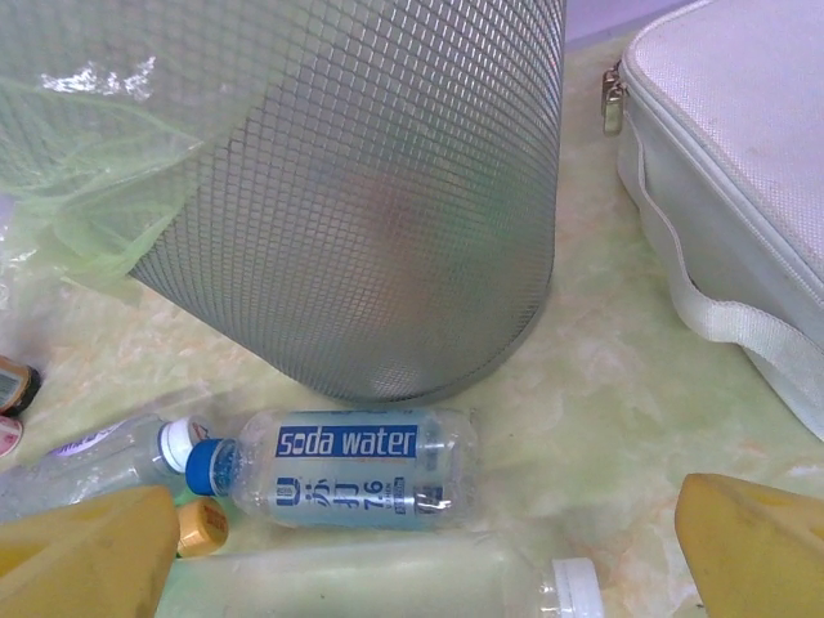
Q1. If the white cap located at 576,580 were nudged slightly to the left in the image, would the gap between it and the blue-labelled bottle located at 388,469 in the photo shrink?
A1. Yes.

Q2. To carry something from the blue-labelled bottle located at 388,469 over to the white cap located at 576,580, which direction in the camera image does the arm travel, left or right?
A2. Right.

